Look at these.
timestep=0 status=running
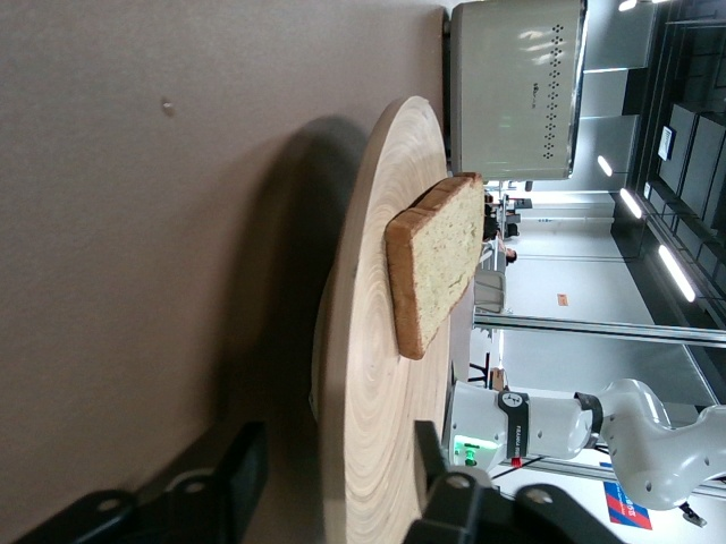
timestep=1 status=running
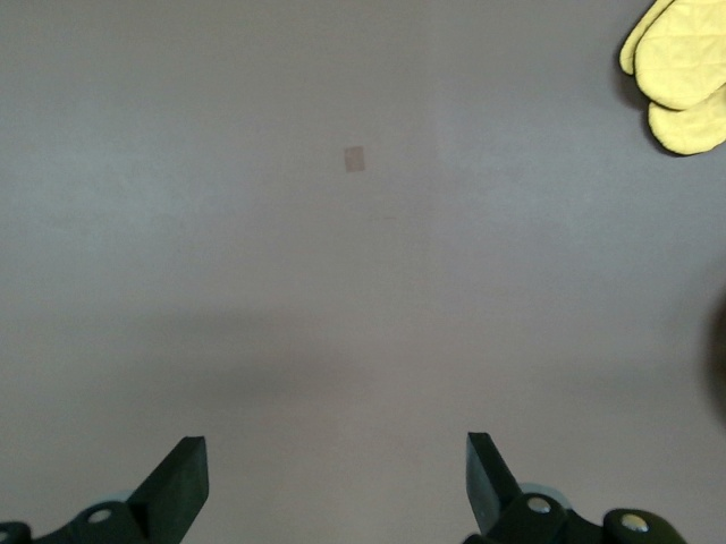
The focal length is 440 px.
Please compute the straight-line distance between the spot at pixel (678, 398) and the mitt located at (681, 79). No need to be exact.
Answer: 38 centimetres
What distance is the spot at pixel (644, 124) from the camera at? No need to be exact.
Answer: 52 centimetres
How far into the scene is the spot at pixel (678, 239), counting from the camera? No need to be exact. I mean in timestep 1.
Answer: 53 centimetres
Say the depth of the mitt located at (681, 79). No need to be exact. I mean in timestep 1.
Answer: 49 centimetres
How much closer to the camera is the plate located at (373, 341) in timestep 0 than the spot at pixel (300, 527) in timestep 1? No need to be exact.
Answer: 40 centimetres
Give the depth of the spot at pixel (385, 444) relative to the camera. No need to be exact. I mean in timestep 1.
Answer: 57 centimetres
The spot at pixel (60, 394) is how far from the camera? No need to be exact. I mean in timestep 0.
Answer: 10 centimetres
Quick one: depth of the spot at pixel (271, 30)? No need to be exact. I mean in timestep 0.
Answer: 18 centimetres
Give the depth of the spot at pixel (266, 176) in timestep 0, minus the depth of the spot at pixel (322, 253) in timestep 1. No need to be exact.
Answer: -38 centimetres
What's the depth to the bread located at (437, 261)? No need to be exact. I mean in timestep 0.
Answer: 23 centimetres
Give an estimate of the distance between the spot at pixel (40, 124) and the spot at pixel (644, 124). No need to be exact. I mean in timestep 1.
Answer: 75 centimetres
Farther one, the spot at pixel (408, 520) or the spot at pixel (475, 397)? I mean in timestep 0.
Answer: the spot at pixel (475, 397)
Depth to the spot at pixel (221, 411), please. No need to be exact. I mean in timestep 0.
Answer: 16 centimetres
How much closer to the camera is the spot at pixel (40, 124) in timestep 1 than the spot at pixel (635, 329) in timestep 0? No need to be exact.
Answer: 94 centimetres
